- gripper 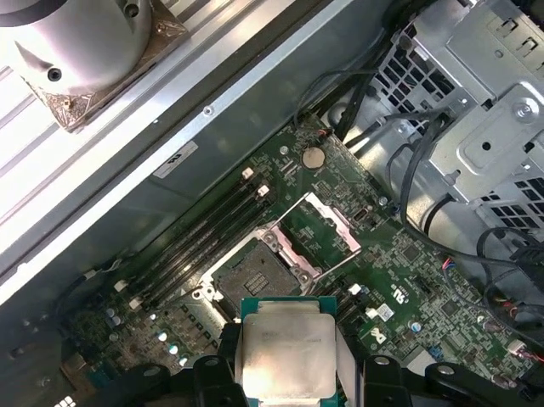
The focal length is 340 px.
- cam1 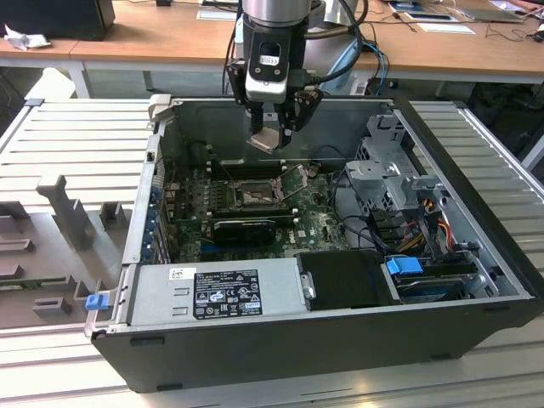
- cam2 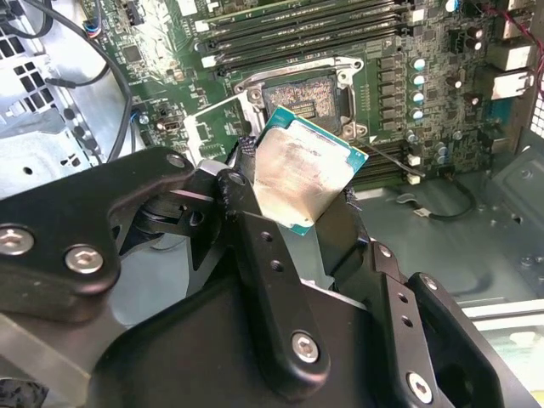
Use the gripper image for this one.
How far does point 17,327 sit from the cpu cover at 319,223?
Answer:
Between the cpu cover at 319,223 and point 17,327, the distance is 24.1 cm.
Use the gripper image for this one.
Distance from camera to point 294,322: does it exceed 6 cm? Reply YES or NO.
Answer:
YES.
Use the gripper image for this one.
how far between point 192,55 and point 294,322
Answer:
The 3D distance between point 192,55 and point 294,322 comes to 29.3 cm.
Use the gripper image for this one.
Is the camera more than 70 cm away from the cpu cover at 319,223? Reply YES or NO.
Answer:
NO.
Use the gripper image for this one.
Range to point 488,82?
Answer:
Point 488,82 appears at a camera distance of 22.9 cm.
